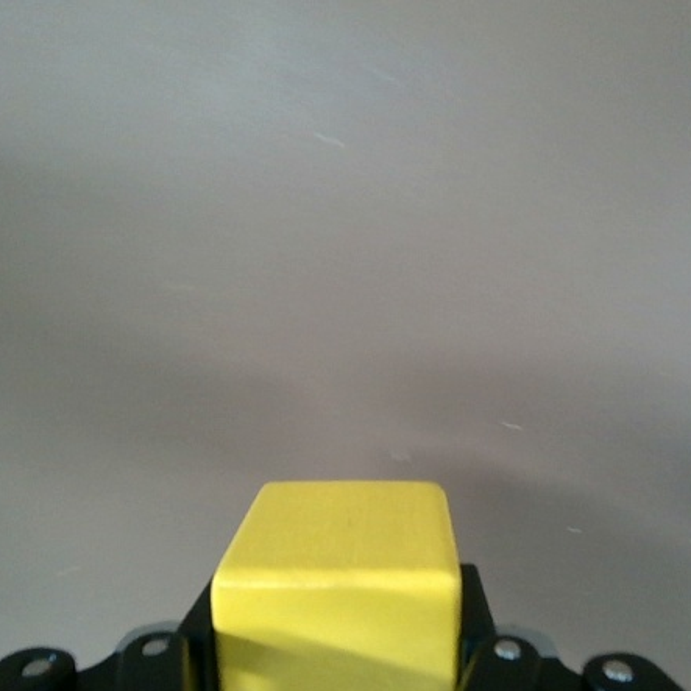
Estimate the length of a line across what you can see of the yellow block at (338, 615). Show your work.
True span ≈ 4.9 cm
Edge pixels: (212, 615), (459, 615)
Apparent span = 459 − 212 = 247 px
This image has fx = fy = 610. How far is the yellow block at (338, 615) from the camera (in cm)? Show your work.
Depth = focal length × true span ÷ apparent span = 610 × 4.9 ÷ 247 = 12.1 cm
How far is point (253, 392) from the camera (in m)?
0.29
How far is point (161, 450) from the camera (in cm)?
29.9
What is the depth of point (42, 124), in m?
0.27
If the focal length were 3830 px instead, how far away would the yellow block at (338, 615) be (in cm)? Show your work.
Depth = focal length × true span ÷ apparent span = 3830 × 4.9 ÷ 247 = 76.0 cm
